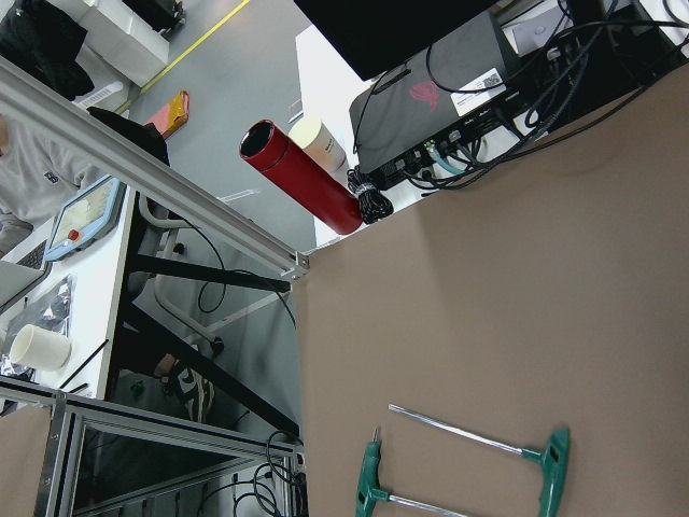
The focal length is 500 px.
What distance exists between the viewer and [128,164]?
0.51 metres

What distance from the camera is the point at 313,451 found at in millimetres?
614

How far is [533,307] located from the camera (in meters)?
0.52

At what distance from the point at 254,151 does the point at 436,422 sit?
16.21 inches

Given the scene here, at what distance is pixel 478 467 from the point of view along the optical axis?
48.5 cm

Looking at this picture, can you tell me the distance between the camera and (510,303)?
53.3cm

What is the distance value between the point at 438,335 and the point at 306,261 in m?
0.25

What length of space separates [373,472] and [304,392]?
15.3 cm

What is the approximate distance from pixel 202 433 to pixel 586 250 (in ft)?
3.22

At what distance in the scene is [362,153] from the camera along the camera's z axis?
74.6 cm

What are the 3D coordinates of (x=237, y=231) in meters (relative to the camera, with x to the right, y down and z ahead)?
(-0.136, -0.039, 0.635)

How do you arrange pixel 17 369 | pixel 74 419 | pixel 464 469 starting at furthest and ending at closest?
pixel 17 369 > pixel 74 419 > pixel 464 469

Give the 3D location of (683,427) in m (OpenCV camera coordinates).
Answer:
(0.270, 0.132, 0.398)

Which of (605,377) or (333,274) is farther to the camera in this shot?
(333,274)

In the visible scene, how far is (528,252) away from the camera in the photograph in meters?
0.54

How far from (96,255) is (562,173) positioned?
1.14m

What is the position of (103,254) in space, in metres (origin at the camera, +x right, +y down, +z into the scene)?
(-0.606, -0.017, 1.259)

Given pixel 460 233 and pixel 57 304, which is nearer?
pixel 460 233

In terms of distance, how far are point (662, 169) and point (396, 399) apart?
36.4cm

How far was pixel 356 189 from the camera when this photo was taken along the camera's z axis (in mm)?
765

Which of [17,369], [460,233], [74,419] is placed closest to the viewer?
[460,233]

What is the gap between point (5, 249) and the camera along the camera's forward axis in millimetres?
1670

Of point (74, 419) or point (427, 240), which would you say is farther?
point (74, 419)
